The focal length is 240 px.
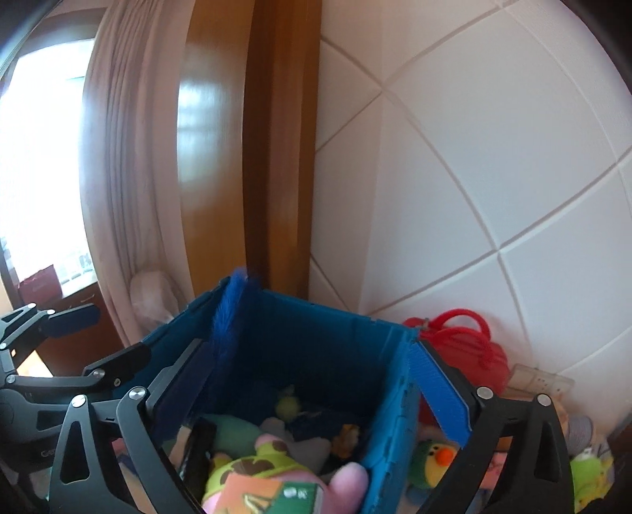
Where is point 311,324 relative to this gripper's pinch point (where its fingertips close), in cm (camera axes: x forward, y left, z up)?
(33.8, 0.0, -6.8)

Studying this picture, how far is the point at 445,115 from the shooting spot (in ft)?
1.173

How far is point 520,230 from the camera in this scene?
0.355m

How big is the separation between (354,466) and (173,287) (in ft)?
4.033

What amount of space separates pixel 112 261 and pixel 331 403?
3.553 feet

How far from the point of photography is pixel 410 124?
40.5 centimetres

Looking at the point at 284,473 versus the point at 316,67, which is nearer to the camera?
the point at 284,473

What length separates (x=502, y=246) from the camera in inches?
15.28

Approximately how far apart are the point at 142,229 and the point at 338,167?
1.073m

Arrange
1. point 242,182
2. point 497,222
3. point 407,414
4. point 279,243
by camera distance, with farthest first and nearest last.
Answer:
point 279,243, point 242,182, point 497,222, point 407,414

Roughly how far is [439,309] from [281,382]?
1.388 feet

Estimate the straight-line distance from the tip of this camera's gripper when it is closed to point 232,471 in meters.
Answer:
0.209

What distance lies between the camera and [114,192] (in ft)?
2.630

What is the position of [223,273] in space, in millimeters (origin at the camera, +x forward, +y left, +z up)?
(645, 240, -10)

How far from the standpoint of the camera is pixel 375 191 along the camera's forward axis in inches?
19.76

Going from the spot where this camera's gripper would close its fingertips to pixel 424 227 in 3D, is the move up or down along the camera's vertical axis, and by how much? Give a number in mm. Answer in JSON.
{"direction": "up", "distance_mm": 125}

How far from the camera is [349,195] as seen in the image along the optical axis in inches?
21.09

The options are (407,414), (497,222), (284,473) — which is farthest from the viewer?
(497,222)

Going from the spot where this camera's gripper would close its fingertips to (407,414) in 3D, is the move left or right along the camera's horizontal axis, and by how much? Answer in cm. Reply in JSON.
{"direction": "right", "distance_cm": 11.4}

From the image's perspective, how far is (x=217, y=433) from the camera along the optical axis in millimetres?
289

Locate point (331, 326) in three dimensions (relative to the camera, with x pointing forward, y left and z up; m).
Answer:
(0.451, -0.039, -0.106)

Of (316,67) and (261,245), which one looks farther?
(261,245)

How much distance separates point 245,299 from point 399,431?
353 millimetres

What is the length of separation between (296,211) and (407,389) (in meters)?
0.399

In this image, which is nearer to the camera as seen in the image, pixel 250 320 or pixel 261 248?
pixel 250 320

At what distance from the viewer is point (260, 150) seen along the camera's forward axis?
48.7 cm

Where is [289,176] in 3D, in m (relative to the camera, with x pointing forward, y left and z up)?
(0.488, 0.046, 0.196)
